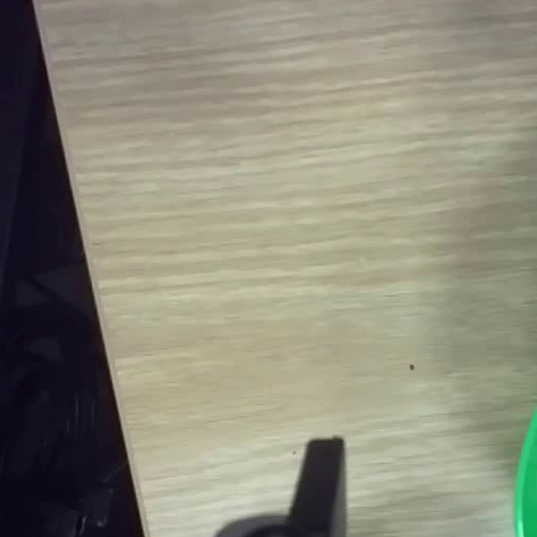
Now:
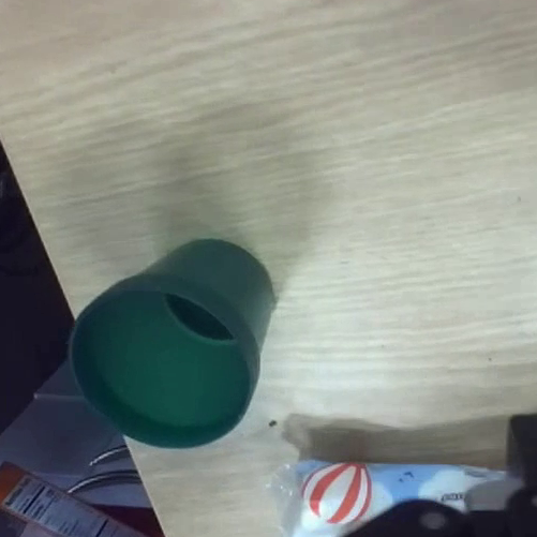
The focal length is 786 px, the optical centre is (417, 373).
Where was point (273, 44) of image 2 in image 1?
[480, 431]
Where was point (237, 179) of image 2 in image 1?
out of view
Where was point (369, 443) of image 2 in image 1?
out of view
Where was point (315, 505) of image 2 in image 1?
out of view
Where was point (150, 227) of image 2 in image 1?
out of view
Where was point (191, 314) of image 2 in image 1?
out of view
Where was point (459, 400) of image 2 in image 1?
out of view
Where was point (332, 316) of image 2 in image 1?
out of view
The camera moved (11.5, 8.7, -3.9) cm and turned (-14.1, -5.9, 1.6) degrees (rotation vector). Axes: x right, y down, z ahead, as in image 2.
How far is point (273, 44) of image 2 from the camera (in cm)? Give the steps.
In image 1: (480, 431)
Lens distortion: small
With the camera's turn undone = (480, 431) rotated by (14.1, 5.9, -1.6) degrees = (563, 232)
Disparity in x = 563 − 273 = 290 px
Pixels from centre = 563 − 417 = 146 px
Depth = (focal length × move right − pixels from centre × move ahead) ÷ disparity = (786 × 11.5 − 146 × (-3.9)) ÷ 290 = (9039 − (-569.4)) ÷ 290 = 9608.4 ÷ 290 = 33.1 cm
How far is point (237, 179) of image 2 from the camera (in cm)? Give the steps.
In image 1: out of view, so can't triangulate
Estimated depth ≈ 35.9 cm
